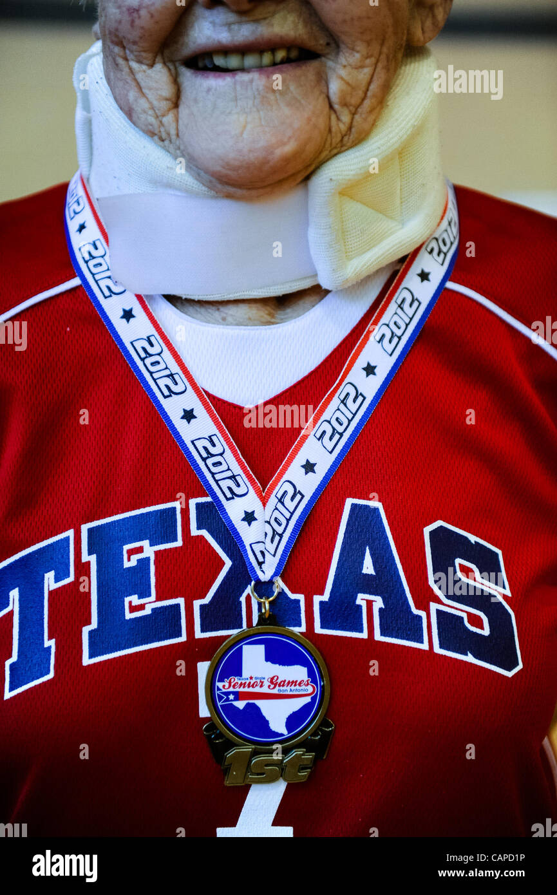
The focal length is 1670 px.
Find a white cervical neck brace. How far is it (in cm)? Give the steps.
Pixel: (261, 229)
Edges: (100, 208), (444, 194)
Size in pixels = sqrt((444 - 100)**2 + (208 - 194)**2) = 344 px
Actual size ~ 16.0 cm
Distance from the camera = focal length * actual size / size in pixels = 1670 * 16.0 / 344 = 77.7 cm
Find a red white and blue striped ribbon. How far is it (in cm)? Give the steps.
Pixel: (198, 415)
Edges: (108, 329), (370, 412)
Size in pixels = sqrt((370 - 108)**2 + (412 - 329)**2) = 275 px
Actual size ~ 12.8 cm
Distance from the camera = focal length * actual size / size in pixels = 1670 * 12.8 / 275 = 77.7 cm
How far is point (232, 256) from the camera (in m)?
0.77
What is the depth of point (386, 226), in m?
0.79
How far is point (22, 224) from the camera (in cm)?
84.9
